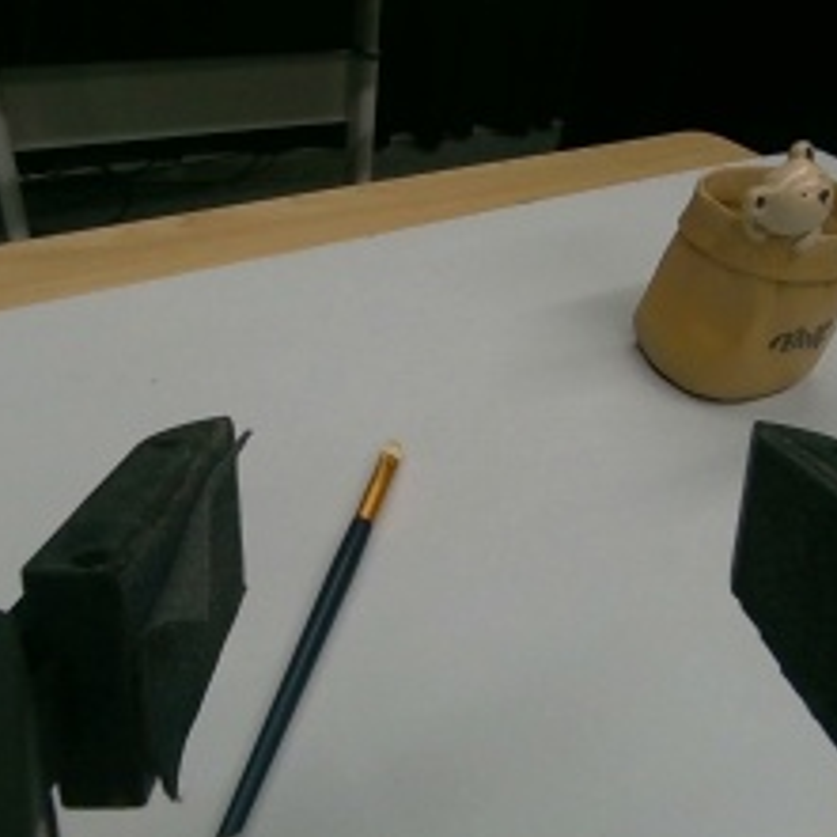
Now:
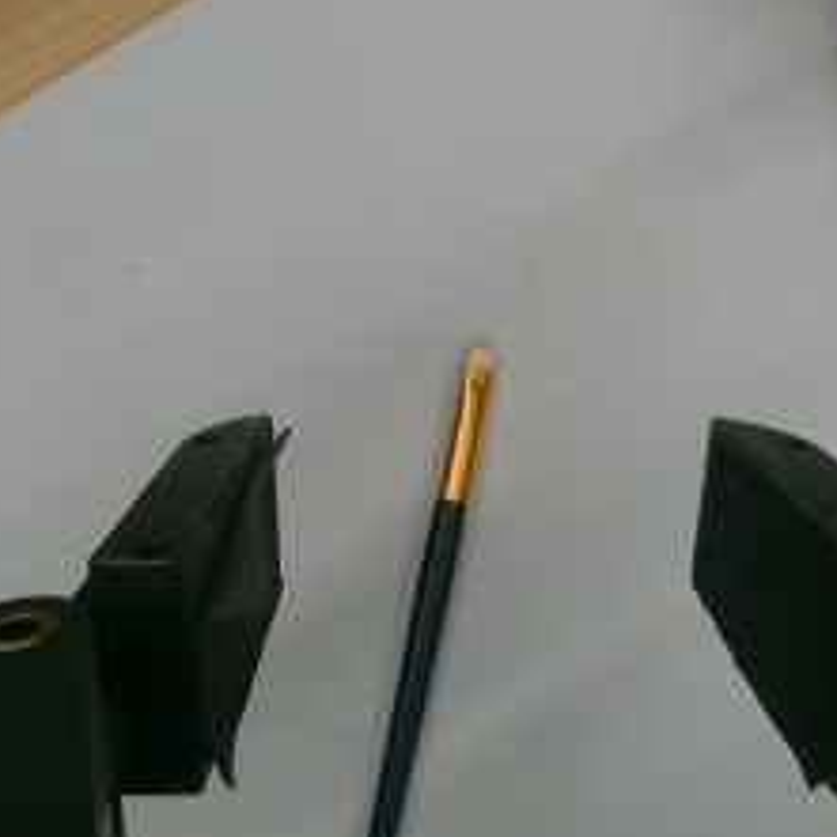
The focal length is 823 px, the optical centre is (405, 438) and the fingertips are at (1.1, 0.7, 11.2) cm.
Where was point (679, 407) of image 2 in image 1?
[530, 509]
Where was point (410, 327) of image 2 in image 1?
[344, 433]
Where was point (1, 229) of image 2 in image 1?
[62, 347]
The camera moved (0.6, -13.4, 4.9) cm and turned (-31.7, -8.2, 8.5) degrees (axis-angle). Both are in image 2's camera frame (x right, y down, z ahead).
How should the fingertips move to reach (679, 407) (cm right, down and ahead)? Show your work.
Match in image 1: (530, 509)
Lens distortion: small
Corrected for the turn = (530, 509) rotated by (31.7, 8.2, -8.5) degrees = (653, -17)
Shift in y = -17 - 407 = -424 px
Pixels from centre = -17 - 438 = -455 px
Depth = (focal length * move down - pixels from centre * move ahead) / shift = (823 * (-13.4) - (-455) * 4.9) / (-424) = (-11028.2 - (-2229.5)) / (-424) = -8798.7 / (-424) = 20.8 cm
Right of the camera = (x - centre x) * depth / focal length = (679 - 405) * 20.8 / 823 = 6.9 cm
Down from the camera = (y - centre y) * depth / focal length = (407 - 438) * 20.8 / 823 = -0.8 cm
From the fingertips = (right, down, depth) - fingertips = (6.9, -0.8, 20.8) - (1.1, 0.7, 11.2) = (5.8, -1.5, 9.6) cm
Would the fingertips close on that exact spot? no
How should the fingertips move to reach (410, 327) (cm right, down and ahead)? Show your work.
Match in image 1: (344, 433)
Lens distortion: small
Corrected for the turn = (344, 433) rotated by (31.7, 8.2, -8.5) degrees = (426, -74)
Shift in y = -74 - 327 = -401 px
Pixels from centre = -74 - 438 = -512 px
Depth = (focal length * move down - pixels from centre * move ahead) / shift = (823 * (-13.4) - (-512) * 4.9) / (-401) = (-11028.2 - (-2508.8)) / (-401) = -8519.4 / (-401) = 21.2 cm
Right of the camera = (x - centre x) * depth / focal length = (410 - 405) * 21.2 / 823 = 0.1 cm
Down from the camera = (y - centre y) * depth / focal length = (327 - 438) * 21.2 / 823 = -2.9 cm
From the fingertips = (right, down, depth) - fingertips = (0.1, -2.9, 21.2) - (1.1, 0.7, 11.2) = (-1.0, -3.6, 10.0) cm
Would the fingertips close on that exact spot? no
